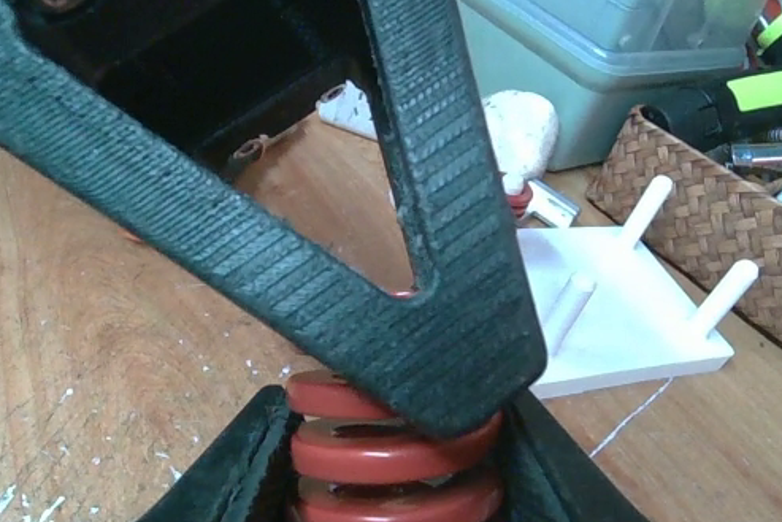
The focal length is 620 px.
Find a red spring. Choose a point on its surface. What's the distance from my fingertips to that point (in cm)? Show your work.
Where the fingertips would meet: pixel (397, 412), depth: about 9.6 cm
Red spring: pixel (391, 505), depth: about 7.3 cm
Ahead = object depth - fingertip depth = 7.3 - 9.6 = -2.3 cm
Right of the fingertips: about -0.1 cm
Down from the fingertips: about 0.4 cm
Total distance = sqrt(ahead^2 + right^2 + down^2) = sqrt((-2.3)^2 + (-0.1)^2 + 0.4^2) = 2.3 cm
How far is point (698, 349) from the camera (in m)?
0.375
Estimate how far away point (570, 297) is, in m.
0.309
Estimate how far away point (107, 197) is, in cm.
6.0
